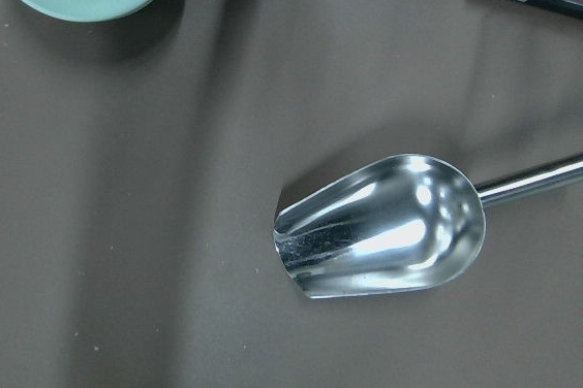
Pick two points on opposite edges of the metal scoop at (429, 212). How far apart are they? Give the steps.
Real size ~ 9.2 cm
Edge pixels: (424, 155), (436, 285)
Apparent size = sqrt((436 - 424)**2 + (285 - 155)**2) = 131 px
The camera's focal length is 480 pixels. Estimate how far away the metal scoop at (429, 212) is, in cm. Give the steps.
Distance from the camera = focal length * real size / apparent size = 480 * 9.2 / 131 = 33.7 cm
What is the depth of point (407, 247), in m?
0.343
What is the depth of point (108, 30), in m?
0.361
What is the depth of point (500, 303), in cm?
36.9
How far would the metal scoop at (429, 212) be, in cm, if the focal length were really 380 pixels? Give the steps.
Distance from the camera = focal length * real size / apparent size = 380 * 9.2 / 131 = 26.7 cm
